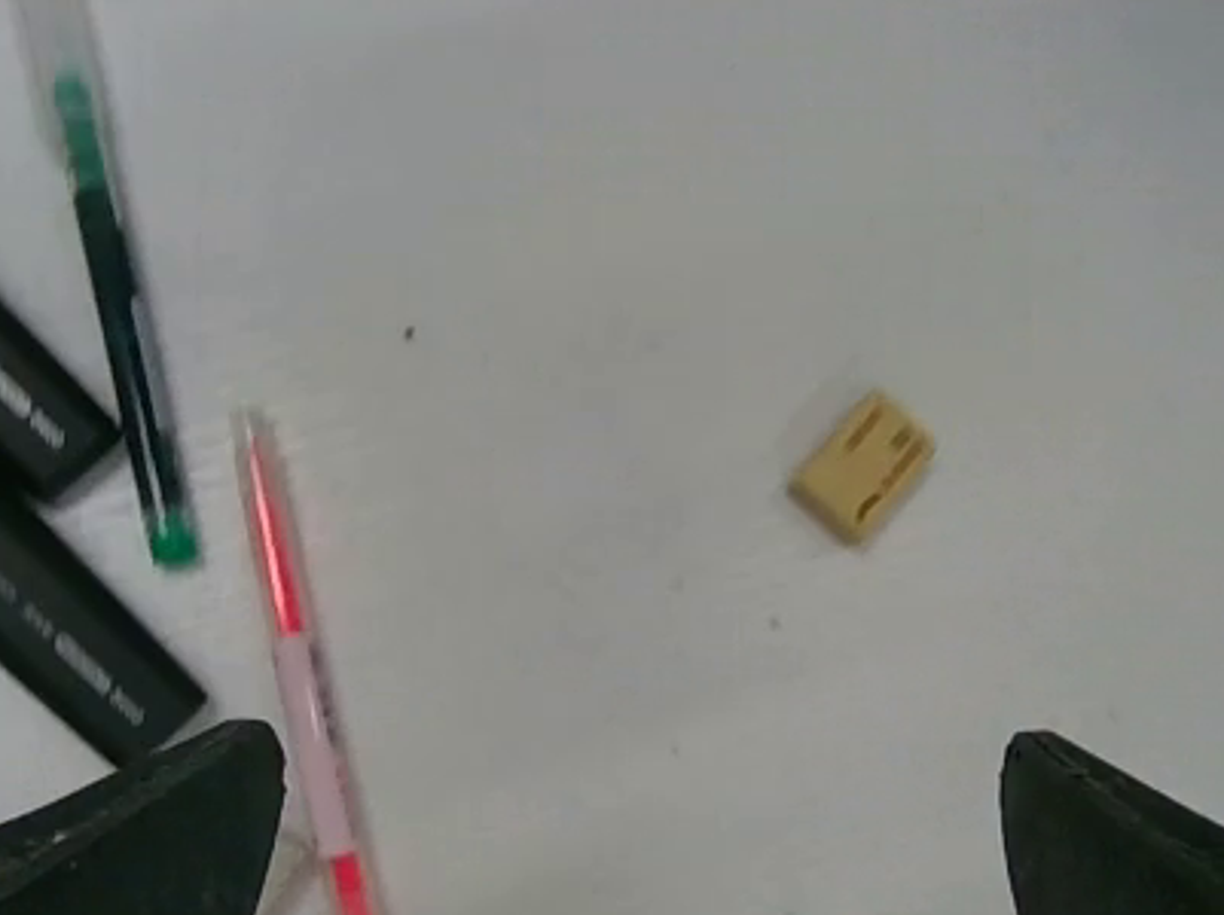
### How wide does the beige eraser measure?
2.2 cm

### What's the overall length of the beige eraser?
3.5 cm

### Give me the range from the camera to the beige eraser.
28.7 cm

